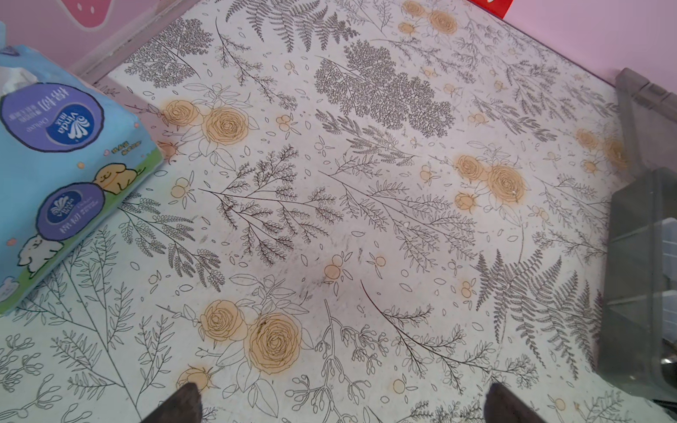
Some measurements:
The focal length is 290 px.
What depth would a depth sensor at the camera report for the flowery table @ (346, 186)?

10.6 inches

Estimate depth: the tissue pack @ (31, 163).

6.7 inches

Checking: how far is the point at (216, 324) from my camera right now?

8.2 inches

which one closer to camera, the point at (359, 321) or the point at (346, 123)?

The point at (359, 321)

